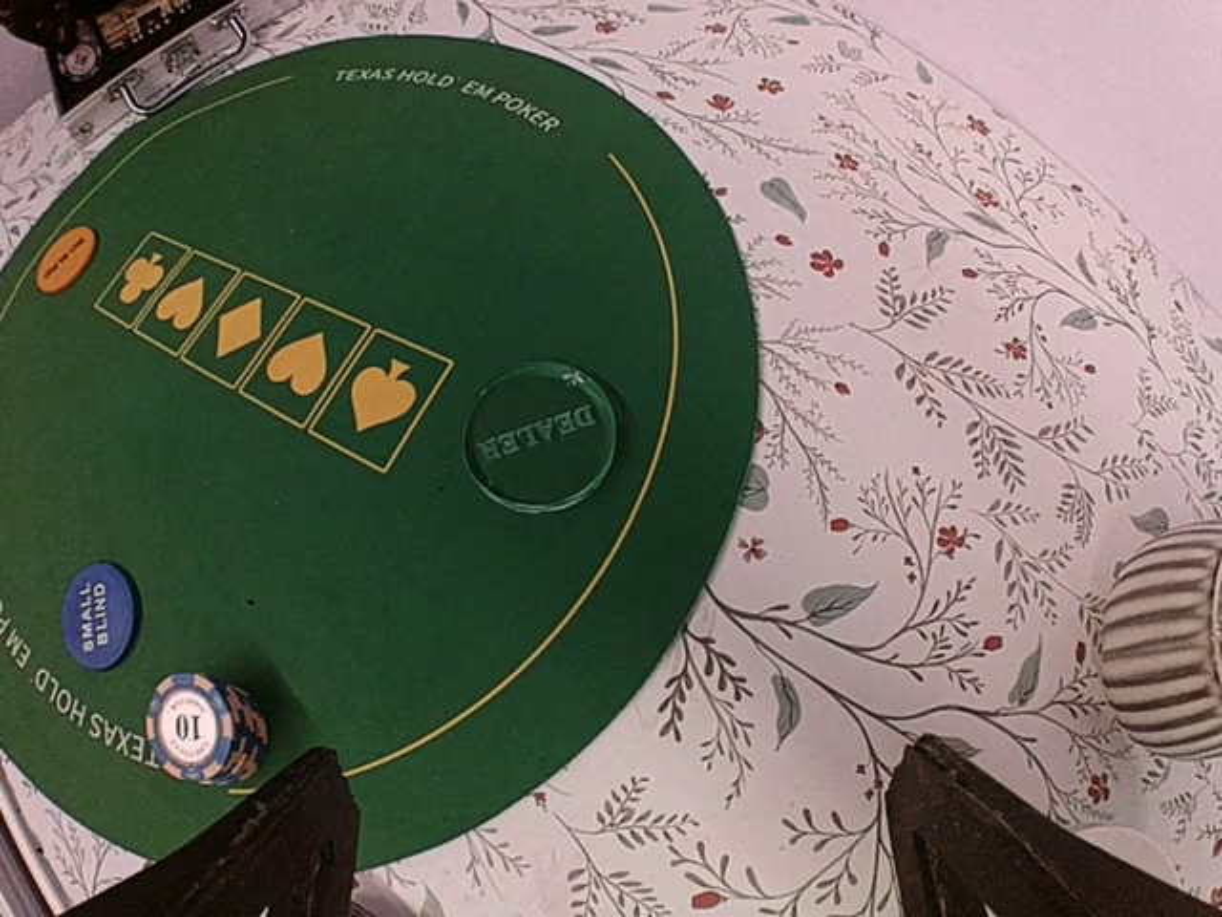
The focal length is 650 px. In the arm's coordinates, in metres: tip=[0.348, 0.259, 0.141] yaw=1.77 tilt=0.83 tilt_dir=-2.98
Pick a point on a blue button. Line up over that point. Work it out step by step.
Blue button: pixel (100, 602)
Where the gripper would land: (611, 746)
Offset right in the picture ≈ -0.224 m
Offset up in the picture ≈ 0.042 m
Picture right, in the arm's axes = (cos(yaw), sin(yaw)) = (cos(1.77), sin(1.77)) = (-0.198, 0.980)
Picture up, in the arm's axes = (-sin(yaw), cos(yaw)) = (-0.980, -0.198)
Move = offset right * picture right + offset up * picture up = -0.224 * (-0.198, 0.980) + 0.042 * (-0.980, -0.198) = (0.003, -0.228) m
New position = tip + move = (0.348, 0.259) + (0.003, -0.228) = (0.351, 0.031) m
Length of the move = sqrt(0.003^2 + (-0.228)^2) = 0.228 m
Lined up already (within 0.02 m)? 0.228 >= 0.02, so no
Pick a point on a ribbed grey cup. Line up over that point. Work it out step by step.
Ribbed grey cup: pixel (1159, 660)
Where the gripper would land: (611, 746)
Offset right in the picture ≈ 0.204 m
Offset up in the picture ≈ 0.005 m
Picture right, in the arm's axes = (cos(yaw), sin(yaw)) = (cos(1.77), sin(1.77)) = (-0.198, 0.980)
Picture up, in the arm's axes = (-sin(yaw), cos(yaw)) = (-0.980, -0.198)
Move = offset right * picture right + offset up * picture up = 0.204 * (-0.198, 0.980) + 0.005 * (-0.980, -0.198) = (-0.045, 0.199) m
New position = tip + move = (0.348, 0.259) + (-0.045, 0.199) = (0.303, 0.458) m
Length of the move = sqrt((-0.045)^2 + 0.199^2) = 0.204 m
Lined up already (within 0.02 m)? 0.204 >= 0.02, so no
